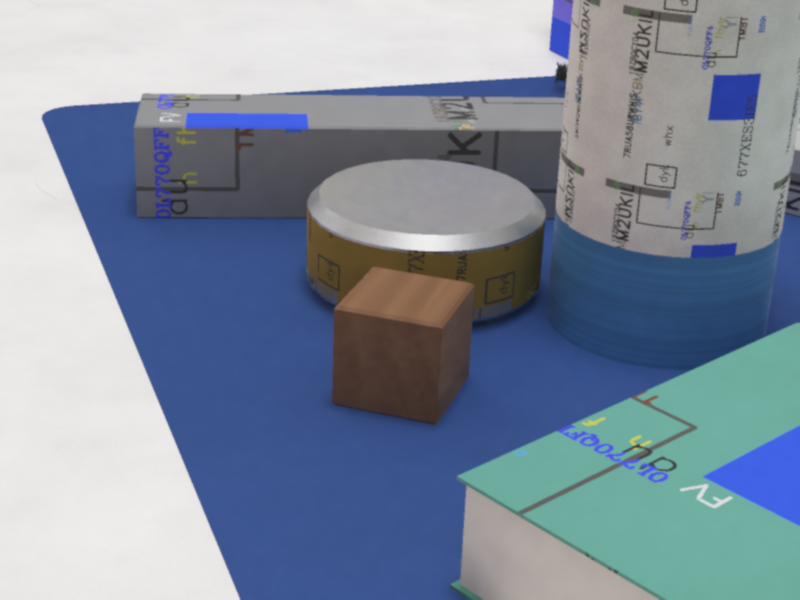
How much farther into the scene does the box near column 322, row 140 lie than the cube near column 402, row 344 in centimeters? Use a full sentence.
The range offset of the box near column 322, row 140 beyond the cube near column 402, row 344 is 15 centimetres.

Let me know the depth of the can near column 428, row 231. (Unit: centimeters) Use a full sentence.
The range from the camera to the can near column 428, row 231 is 50 centimetres.

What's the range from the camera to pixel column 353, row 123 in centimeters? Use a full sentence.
The estimated depth of pixel column 353, row 123 from the camera is 59 centimetres.

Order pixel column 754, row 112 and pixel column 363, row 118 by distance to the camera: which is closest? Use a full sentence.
Comparing pixel column 754, row 112 and pixel column 363, row 118, the smaller distance from the camera belongs to pixel column 754, row 112.

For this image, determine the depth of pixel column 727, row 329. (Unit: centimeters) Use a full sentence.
The camera depth at pixel column 727, row 329 is 49 centimetres.

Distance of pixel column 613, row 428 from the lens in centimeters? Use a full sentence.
In this image, the depth of pixel column 613, row 428 is roughly 38 centimetres.

